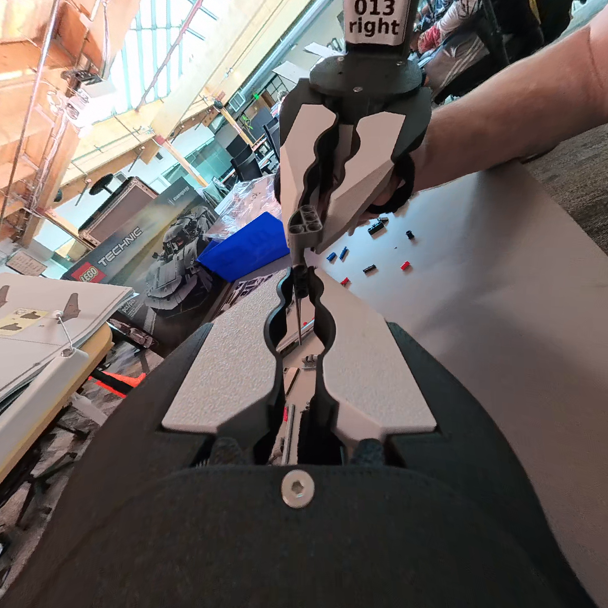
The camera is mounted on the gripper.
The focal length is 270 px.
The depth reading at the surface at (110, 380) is 178.6cm.
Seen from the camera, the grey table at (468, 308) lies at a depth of 22.6cm.
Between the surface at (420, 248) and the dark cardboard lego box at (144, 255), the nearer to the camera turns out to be the surface at (420, 248).
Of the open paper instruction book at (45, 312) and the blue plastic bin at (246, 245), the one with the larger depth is the blue plastic bin.
